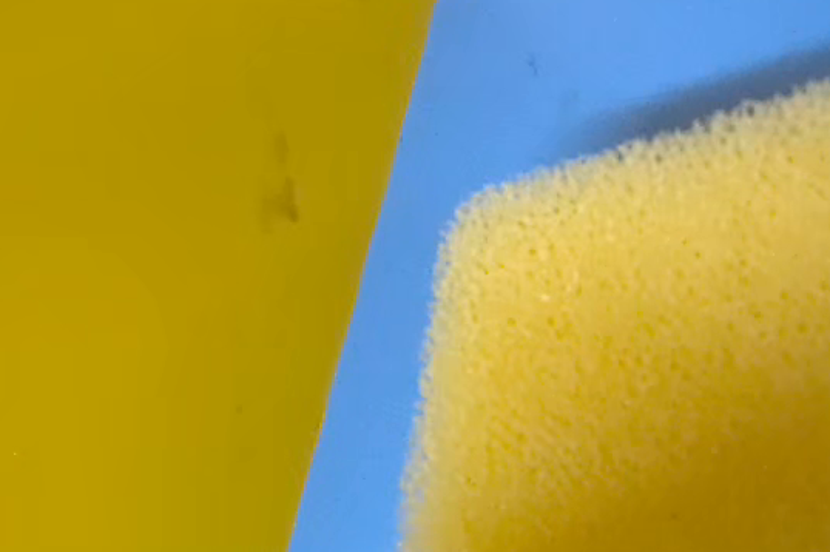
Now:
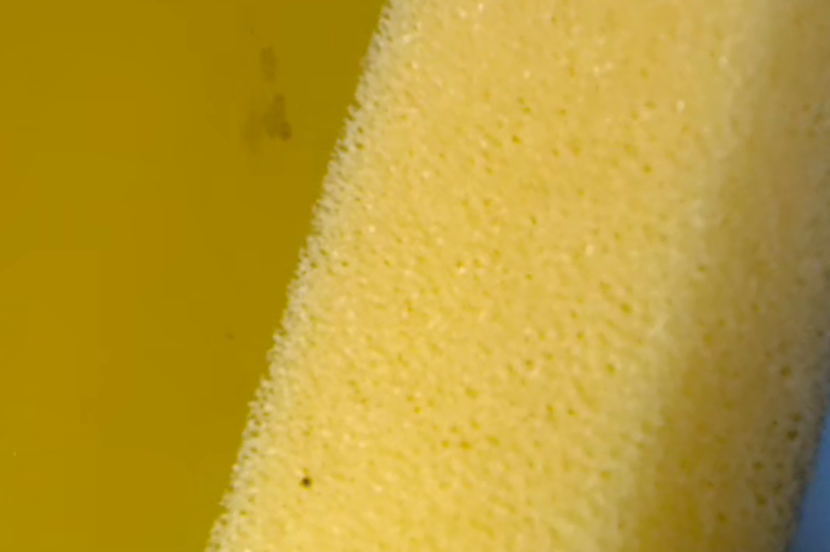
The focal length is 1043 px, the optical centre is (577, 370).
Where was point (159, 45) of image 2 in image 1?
[188, 124]
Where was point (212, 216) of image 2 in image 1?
[227, 291]
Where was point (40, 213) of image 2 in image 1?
[76, 281]
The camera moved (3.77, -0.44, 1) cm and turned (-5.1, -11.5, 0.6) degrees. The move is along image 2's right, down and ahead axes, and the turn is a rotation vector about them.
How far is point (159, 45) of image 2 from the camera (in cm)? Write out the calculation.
Same point in image 1: (188, 124)
Lens distortion: small, but non-square pixels can throw off triangulation
Depth by eye ≈ 16.7 cm
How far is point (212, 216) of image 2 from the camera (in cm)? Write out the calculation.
Same point in image 1: (227, 291)
Lens distortion: small, but non-square pixels can throw off triangulation
Depth by eye ≈ 17.4 cm
